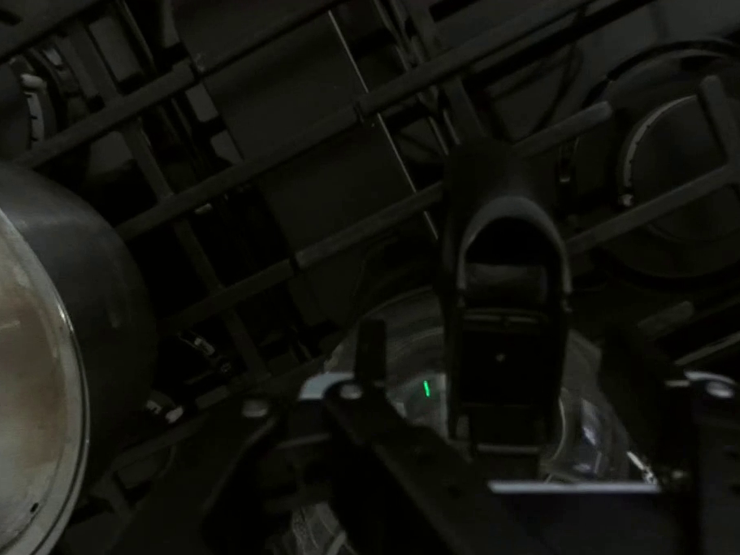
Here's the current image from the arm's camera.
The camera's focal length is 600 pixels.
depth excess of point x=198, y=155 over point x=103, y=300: 0.081 meters
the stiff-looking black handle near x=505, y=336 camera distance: 0.159 meters
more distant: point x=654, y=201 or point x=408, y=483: Point x=654, y=201
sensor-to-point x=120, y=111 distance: 0.287 meters
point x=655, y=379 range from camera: 0.131 meters
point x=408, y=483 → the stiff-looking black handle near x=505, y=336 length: 0.078 meters
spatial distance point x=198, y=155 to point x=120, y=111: 0.042 meters
